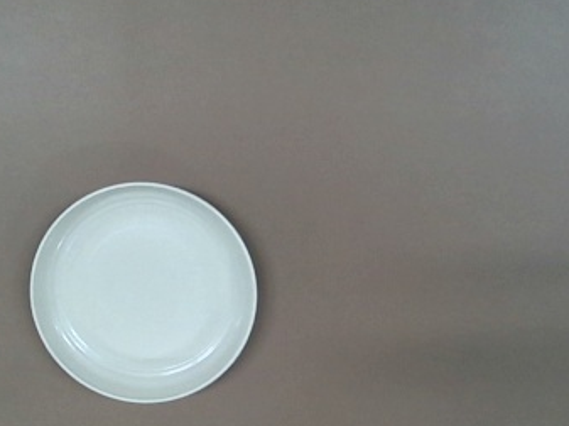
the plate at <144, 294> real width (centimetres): 19.8
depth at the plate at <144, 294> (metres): 0.593
